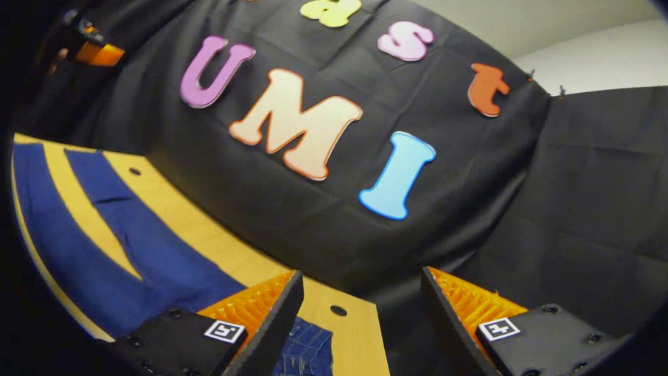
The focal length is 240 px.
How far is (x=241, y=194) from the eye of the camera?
77.0 centimetres

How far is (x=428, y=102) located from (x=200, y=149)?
2.774 ft

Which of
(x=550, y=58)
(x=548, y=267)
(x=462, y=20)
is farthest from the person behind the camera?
(x=462, y=20)

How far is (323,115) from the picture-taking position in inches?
28.82

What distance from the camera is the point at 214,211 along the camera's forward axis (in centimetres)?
79.8

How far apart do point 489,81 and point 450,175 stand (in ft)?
1.542

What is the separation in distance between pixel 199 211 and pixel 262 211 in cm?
26.0

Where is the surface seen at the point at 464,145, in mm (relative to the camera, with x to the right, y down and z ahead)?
(444, -159, 707)

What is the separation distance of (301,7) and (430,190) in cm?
91.4

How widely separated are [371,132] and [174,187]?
2.665 feet

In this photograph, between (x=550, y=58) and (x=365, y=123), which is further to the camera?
(x=550, y=58)

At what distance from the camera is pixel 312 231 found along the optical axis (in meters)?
0.752

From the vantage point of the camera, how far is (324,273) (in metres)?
0.777

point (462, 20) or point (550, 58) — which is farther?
point (462, 20)

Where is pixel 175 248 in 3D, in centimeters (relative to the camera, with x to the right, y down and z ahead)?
(-38.1, 16.9, 45.5)

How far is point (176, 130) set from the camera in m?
0.790

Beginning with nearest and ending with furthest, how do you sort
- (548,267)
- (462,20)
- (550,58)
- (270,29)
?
(548,267), (270,29), (550,58), (462,20)

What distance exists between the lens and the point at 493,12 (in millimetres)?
1118

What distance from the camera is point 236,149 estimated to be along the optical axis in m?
0.760

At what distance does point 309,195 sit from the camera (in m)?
0.741

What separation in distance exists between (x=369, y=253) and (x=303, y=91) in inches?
25.43

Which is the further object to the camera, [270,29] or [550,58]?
[550,58]

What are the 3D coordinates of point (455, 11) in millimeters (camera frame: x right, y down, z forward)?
(1051, -1824, 1368)
